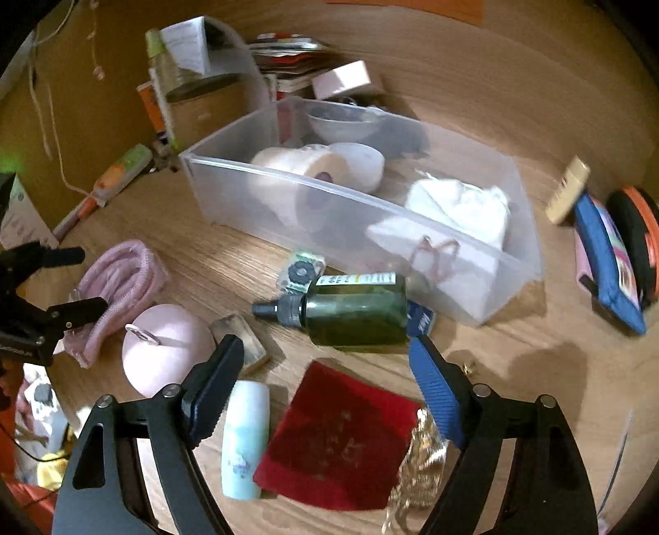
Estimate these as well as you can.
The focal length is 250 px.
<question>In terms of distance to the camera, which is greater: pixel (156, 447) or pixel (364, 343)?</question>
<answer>pixel (364, 343)</answer>
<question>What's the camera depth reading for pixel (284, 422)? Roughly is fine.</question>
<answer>114 mm</answer>
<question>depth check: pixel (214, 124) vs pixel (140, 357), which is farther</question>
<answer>pixel (214, 124)</answer>
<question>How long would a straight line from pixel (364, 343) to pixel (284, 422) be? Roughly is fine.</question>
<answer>61 mm</answer>
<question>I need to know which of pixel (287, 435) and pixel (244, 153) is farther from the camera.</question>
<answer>pixel (244, 153)</answer>
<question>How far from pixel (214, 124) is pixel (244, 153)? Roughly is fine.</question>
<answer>61 mm</answer>
